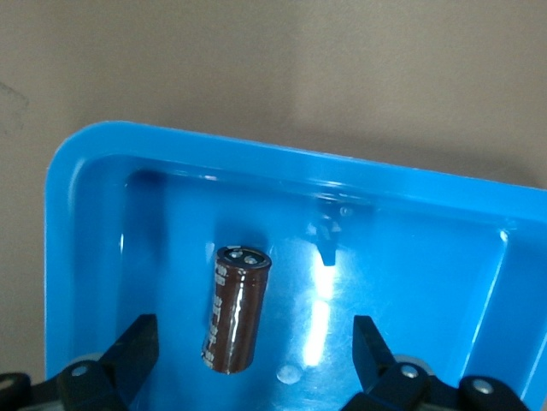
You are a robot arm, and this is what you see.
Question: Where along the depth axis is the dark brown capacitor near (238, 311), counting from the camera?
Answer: 17 cm

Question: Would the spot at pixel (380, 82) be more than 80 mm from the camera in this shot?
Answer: Yes

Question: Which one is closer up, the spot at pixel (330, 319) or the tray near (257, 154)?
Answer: The tray near (257, 154)

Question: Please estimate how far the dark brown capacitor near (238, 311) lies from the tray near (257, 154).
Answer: 8 cm

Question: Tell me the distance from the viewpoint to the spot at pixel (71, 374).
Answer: 10 cm

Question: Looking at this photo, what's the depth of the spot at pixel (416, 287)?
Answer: 19 cm

